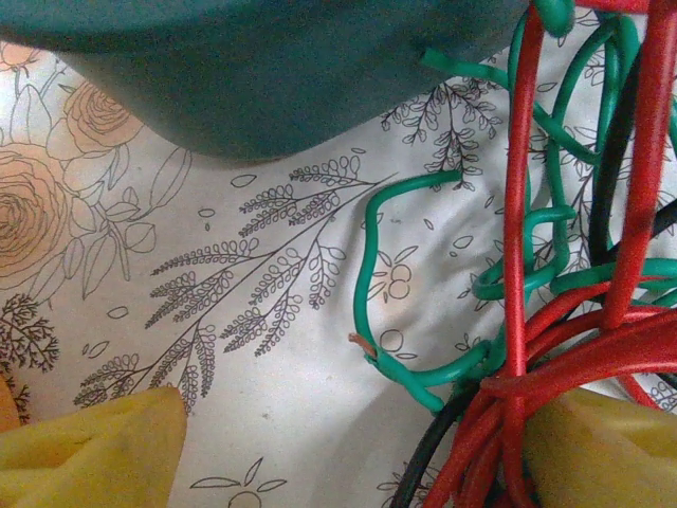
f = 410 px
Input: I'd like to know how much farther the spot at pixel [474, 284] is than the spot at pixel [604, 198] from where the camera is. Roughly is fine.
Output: 2 cm
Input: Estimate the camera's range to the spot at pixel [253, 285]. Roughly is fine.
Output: 11 cm
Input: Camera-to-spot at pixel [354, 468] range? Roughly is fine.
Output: 9 cm
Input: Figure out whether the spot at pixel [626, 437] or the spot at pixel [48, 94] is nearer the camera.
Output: The spot at pixel [626, 437]
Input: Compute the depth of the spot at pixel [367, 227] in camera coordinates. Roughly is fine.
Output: 11 cm
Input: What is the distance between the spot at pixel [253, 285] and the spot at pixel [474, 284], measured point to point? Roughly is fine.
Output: 5 cm
